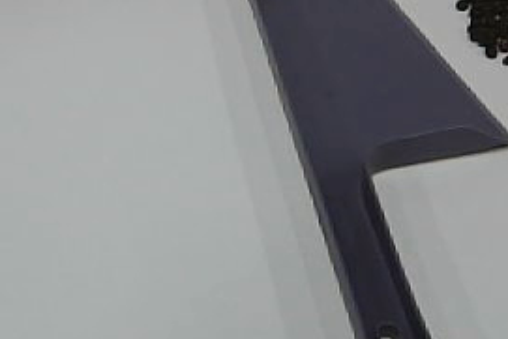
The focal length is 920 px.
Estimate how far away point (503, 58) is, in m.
0.53
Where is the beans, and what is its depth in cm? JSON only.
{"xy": [492, 17], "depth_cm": 55.7}
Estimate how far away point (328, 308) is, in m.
0.43
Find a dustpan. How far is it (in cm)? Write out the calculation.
Position in the image: (360, 83)
Endpoints: (308, 183), (499, 122)
Span in pixels = sqrt((499 - 308)^2 + (183 - 122)^2) = 201 px
Physical span: about 11.1 cm
Distance from the camera = focal length * physical span / span in pixels = 920 * 11.1 / 201 = 50.8 cm
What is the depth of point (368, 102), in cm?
51.5
